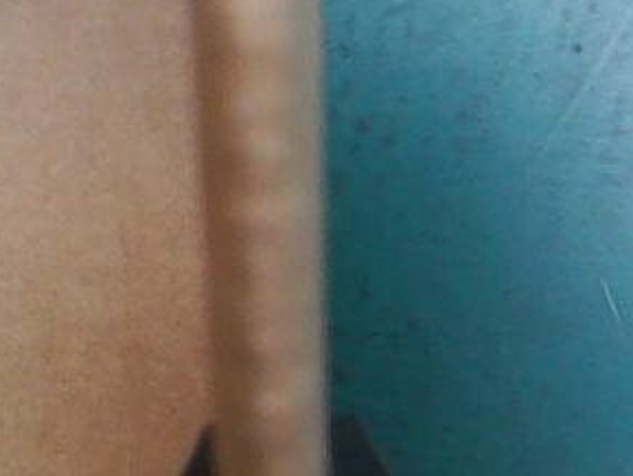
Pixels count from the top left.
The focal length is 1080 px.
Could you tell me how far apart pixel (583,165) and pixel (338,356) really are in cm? 7.1 cm
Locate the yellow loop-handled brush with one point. Not in frame
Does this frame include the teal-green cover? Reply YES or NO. YES
